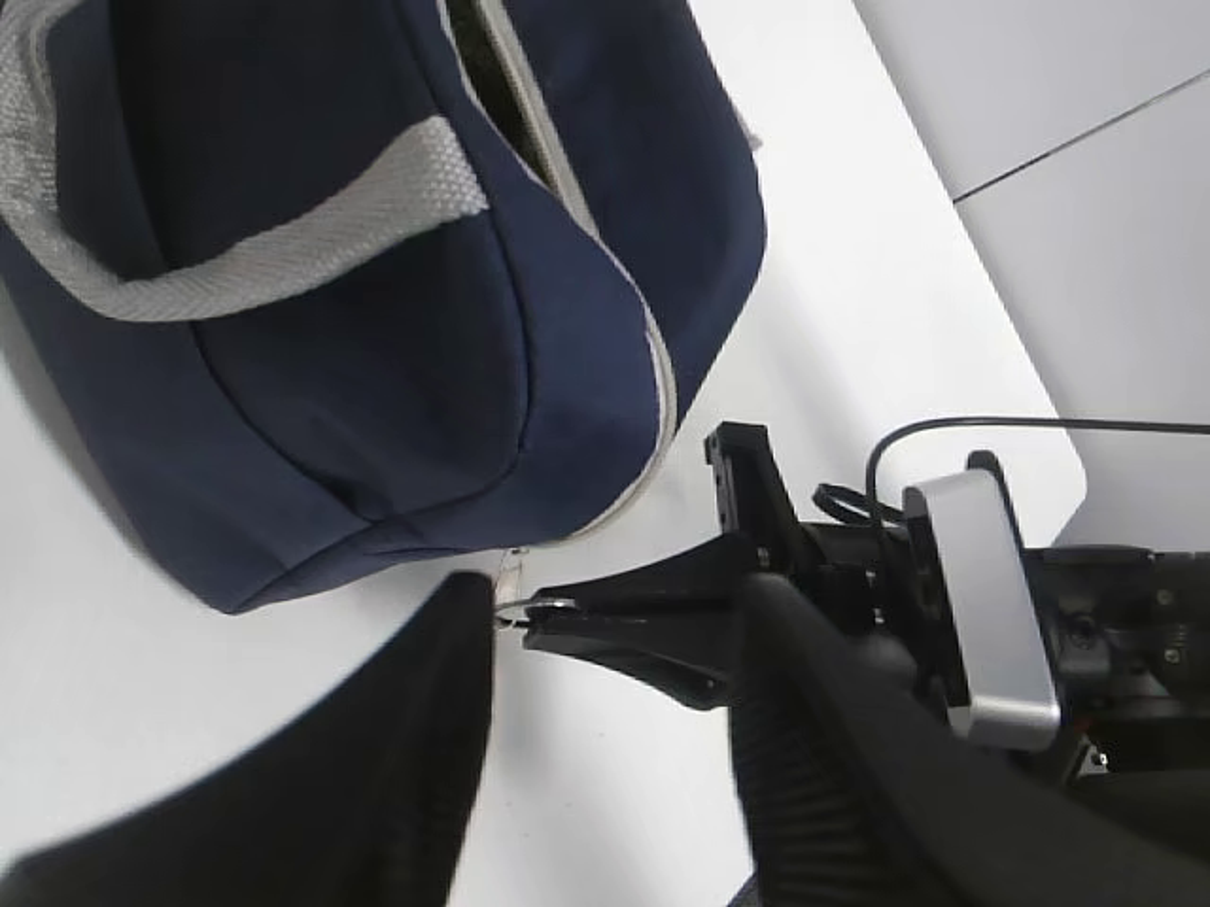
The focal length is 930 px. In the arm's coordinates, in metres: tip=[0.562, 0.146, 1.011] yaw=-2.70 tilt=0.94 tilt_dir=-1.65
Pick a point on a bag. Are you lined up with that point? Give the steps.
Bag: at (380, 278)
Where the gripper would land if lowered vertically: (191, 761)
Offset right in the picture: about -0.016 m, after correcting for the viewing angle (in raw pixels, the point is right of the landing spot)
Offset up in the picture: about 0.088 m
Picture right, in the arm's axes = (cos(yaw), sin(yaw)) = (cos(-2.70), sin(-2.70)) = (-0.904, -0.427)
Picture up, in the arm's axes = (-sin(yaw), cos(yaw)) = (0.427, -0.904)
Move = offset right * picture right + offset up * picture up = -0.016 * (-0.904, -0.427) + 0.088 * (0.427, -0.904) = (0.052, -0.073) m
Target = tip + move = (0.562, 0.146) + (0.052, -0.073) = (0.614, 0.073) m
Length of the move = sqrt(0.052^2 + (-0.073)^2) = 0.090 m
Lined up (within 0.02 m)? 0.090 >= 0.02, so no
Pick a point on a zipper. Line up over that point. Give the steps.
Zipper: at (556, 169)
Where the gripper would land if lowered vertically: (191, 761)
Offset right in the picture: about 0.036 m
Offset up in the picture: about 0.151 m
Picture right, in the arm's axes = (cos(yaw), sin(yaw)) = (cos(-2.70), sin(-2.70)) = (-0.904, -0.427)
Picture up, in the arm's axes = (-sin(yaw), cos(yaw)) = (0.427, -0.904)
Move = offset right * picture right + offset up * picture up = 0.036 * (-0.904, -0.427) + 0.151 * (0.427, -0.904) = (0.032, -0.152) m
Target = tip + move = (0.562, 0.146) + (0.032, -0.152) = (0.594, -0.006) m
Length of the move = sqrt(0.032^2 + (-0.152)^2) = 0.155 m
Lined up already (within 0.02 m)? 0.155 >= 0.02, so no
